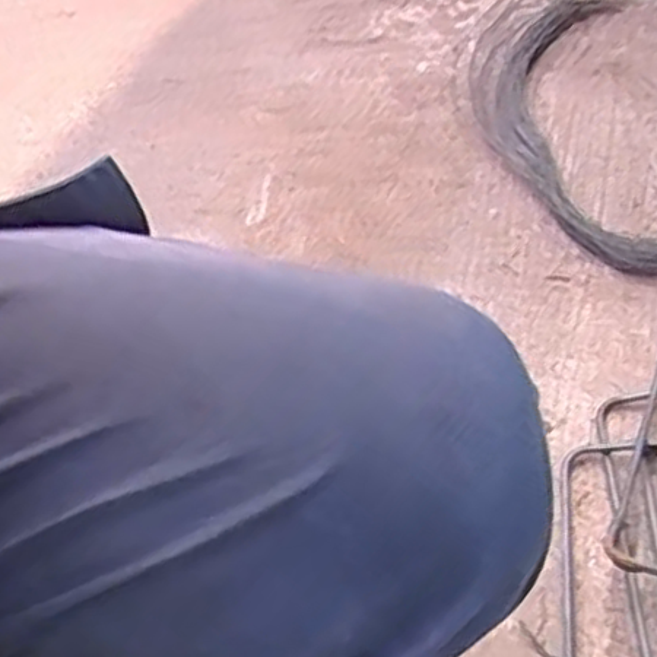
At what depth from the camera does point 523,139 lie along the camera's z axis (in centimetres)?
83.2

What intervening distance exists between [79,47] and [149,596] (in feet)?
2.832

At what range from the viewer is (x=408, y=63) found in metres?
0.954

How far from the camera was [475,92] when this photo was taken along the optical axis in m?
0.903

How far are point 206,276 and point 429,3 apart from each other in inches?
31.04

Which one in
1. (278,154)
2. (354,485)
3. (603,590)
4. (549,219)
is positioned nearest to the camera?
(354,485)

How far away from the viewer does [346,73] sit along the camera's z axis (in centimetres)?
96.1

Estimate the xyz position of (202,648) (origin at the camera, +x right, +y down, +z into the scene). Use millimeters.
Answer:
(-38, 96, 293)

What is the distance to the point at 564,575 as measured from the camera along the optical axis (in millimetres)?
555

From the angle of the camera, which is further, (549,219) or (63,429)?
(549,219)

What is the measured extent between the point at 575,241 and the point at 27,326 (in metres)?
0.529

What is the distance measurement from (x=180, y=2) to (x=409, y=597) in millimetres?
925

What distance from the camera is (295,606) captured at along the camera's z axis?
0.283m

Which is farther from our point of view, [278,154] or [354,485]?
[278,154]

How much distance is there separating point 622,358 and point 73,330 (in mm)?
452

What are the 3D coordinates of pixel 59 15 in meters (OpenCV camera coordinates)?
(-0.295, -0.344, 1.082)

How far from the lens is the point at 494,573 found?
281mm

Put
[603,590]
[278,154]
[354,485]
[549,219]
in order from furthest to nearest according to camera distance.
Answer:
1. [278,154]
2. [549,219]
3. [603,590]
4. [354,485]

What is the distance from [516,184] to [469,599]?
1.865ft

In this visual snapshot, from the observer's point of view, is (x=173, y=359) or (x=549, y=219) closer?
(x=173, y=359)

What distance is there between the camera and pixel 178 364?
0.287m

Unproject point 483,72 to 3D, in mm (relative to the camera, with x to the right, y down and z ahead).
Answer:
(150, -247, 914)

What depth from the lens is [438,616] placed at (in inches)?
11.04
